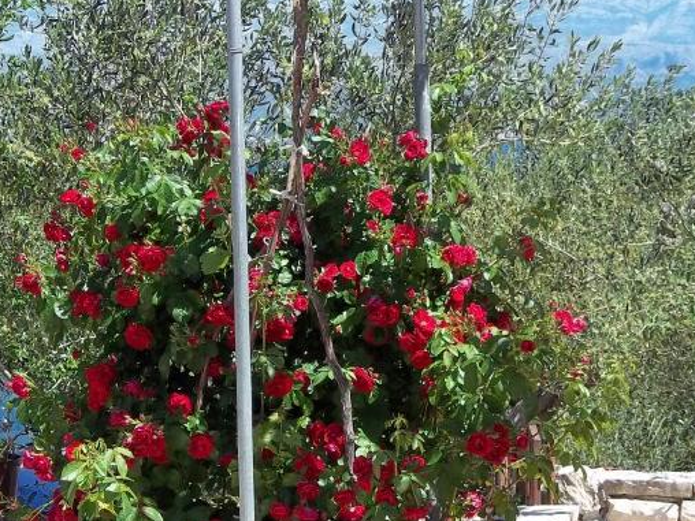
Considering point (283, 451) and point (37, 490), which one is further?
point (37, 490)

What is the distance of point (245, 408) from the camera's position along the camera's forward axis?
4568mm

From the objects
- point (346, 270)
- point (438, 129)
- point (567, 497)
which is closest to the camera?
point (346, 270)

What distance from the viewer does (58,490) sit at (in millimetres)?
6067

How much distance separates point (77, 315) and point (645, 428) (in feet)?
16.0

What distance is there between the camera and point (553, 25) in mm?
7671

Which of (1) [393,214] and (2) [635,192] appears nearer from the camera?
(1) [393,214]

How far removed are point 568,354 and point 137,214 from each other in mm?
1705

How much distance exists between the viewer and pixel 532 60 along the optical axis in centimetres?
769

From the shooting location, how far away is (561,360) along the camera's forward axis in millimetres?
5895

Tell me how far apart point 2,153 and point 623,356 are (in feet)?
9.98

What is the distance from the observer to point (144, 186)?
5.71m

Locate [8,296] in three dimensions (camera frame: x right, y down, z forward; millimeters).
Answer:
(-1476, 157, 6863)

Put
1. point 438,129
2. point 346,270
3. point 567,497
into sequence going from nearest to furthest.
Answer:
point 346,270 → point 438,129 → point 567,497

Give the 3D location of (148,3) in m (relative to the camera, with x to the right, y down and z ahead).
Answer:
(-0.92, -1.19, 7.36)

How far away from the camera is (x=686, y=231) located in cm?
922

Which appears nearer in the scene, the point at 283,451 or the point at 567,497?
the point at 283,451

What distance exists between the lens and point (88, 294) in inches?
232

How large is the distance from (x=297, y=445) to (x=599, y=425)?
1.25 metres

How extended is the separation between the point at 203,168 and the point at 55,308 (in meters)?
0.81

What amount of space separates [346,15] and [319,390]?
2500mm

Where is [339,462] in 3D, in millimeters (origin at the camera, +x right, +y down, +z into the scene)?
(-27, 730, 5600)

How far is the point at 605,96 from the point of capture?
7.79 meters
